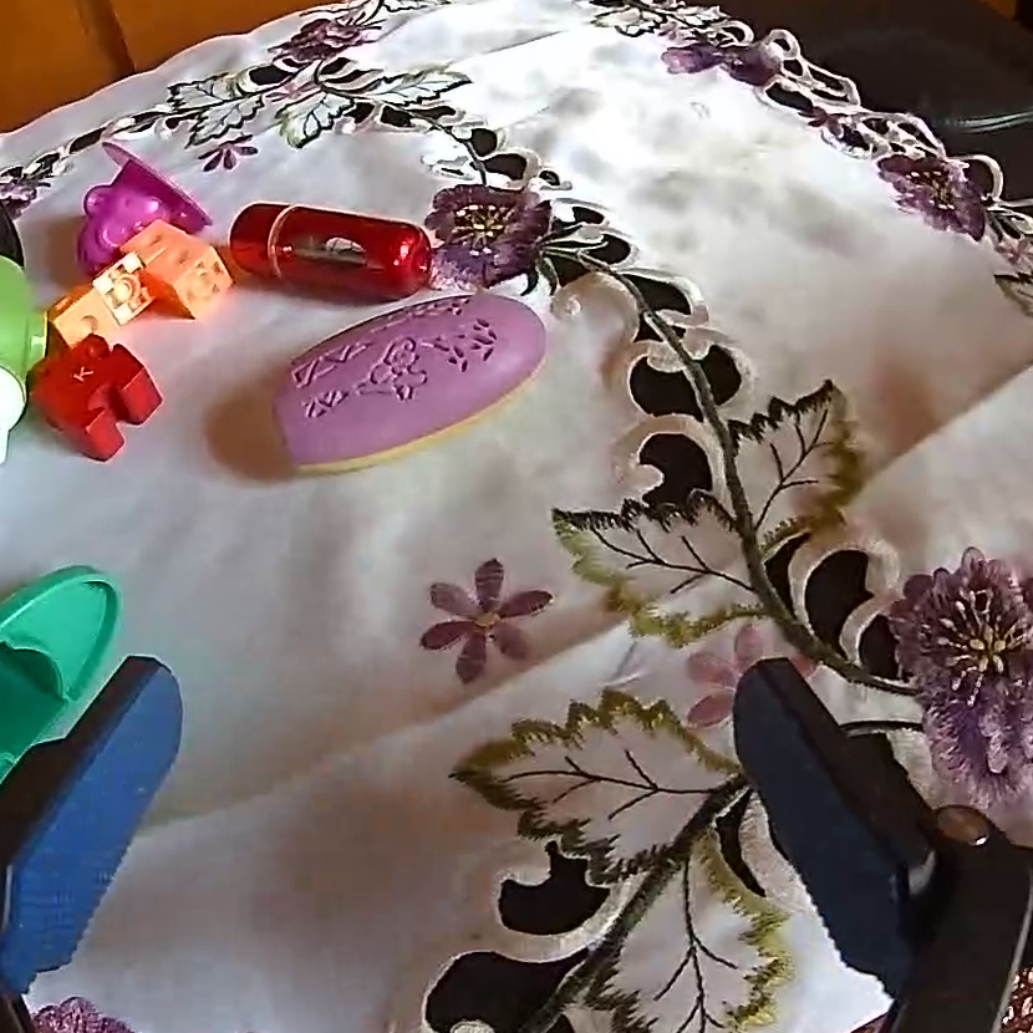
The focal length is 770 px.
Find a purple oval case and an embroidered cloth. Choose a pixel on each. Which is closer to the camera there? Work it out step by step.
Purple oval case: pixel (411, 376), depth ~ 18.6 cm
Embroidered cloth: pixel (722, 177), depth ~ 26.7 cm
Comparison: 18.6 < 26.7
Closer: purple oval case
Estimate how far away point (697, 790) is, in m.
0.13
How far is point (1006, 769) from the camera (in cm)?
12.4
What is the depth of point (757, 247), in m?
0.24
